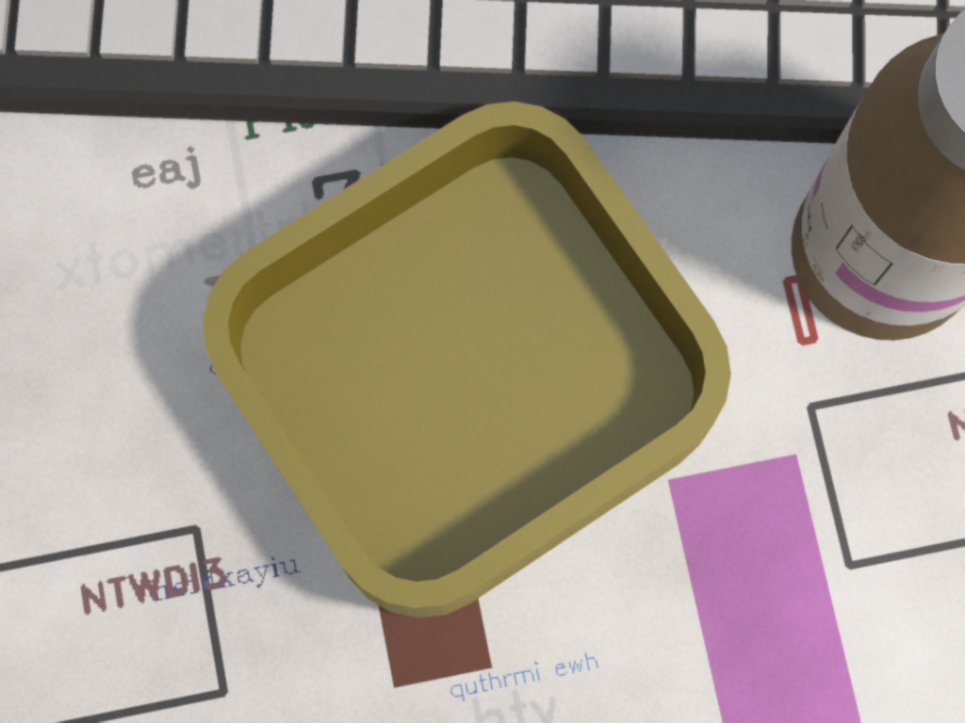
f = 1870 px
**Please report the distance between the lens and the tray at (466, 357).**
0.416 m

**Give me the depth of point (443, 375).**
0.416 m

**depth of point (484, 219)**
0.423 m

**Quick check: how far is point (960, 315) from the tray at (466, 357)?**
0.112 m

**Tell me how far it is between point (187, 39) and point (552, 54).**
0.082 m

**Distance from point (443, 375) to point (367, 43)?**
0.076 m

